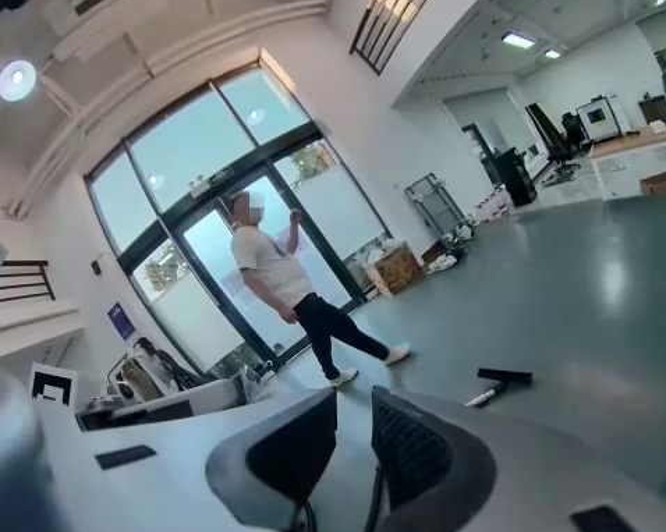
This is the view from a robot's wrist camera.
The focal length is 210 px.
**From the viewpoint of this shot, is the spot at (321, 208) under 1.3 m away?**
Nope.

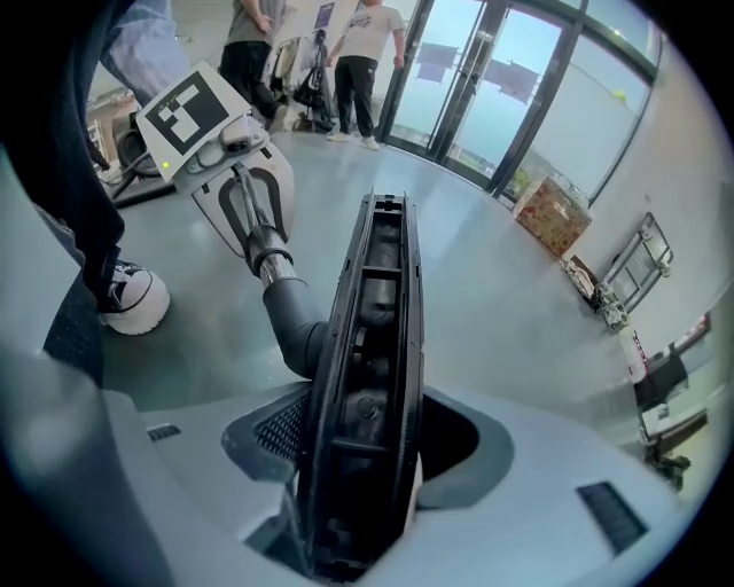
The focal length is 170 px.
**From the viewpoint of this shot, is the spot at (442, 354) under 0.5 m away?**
Yep.

